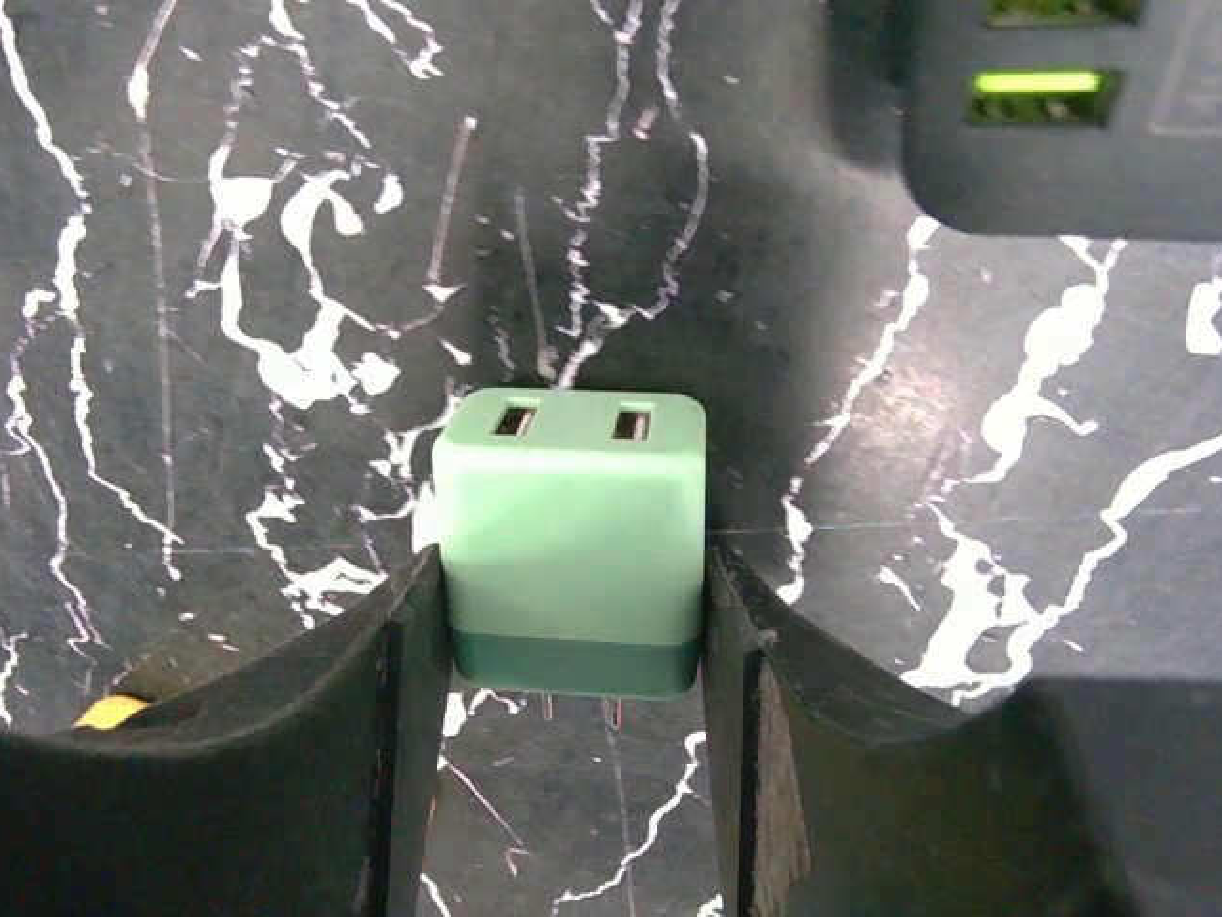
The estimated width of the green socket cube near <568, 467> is 40 millimeters.
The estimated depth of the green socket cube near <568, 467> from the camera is 118 millimeters.
